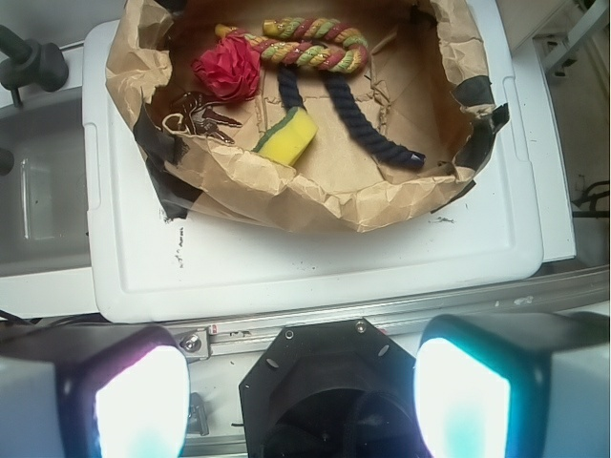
depth of pixel [308, 75] (centimeters)	29.9
range to the white plastic lid at [315, 271] (centimeters)	29.2
direct distance pixel [365, 82]–the white plastic lid at [315, 271] (centimeters)	18.8
pixel [364, 62] to pixel [427, 275] straight line (centimeters)	20.9
